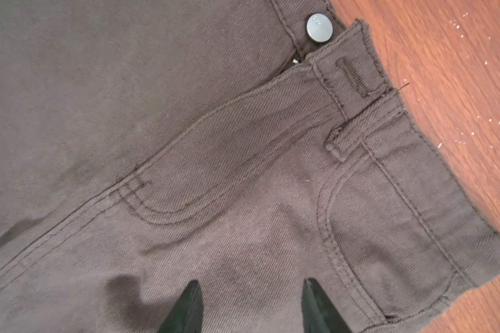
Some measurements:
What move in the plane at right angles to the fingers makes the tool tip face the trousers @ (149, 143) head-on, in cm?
Left 7.1 cm and up 2.2 cm.
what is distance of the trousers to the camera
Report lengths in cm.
15.9 cm.
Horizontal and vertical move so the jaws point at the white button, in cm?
Right 3.7 cm and up 8.3 cm.
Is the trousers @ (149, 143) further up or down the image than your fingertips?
Up.
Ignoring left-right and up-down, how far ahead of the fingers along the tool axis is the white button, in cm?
10.8 cm.
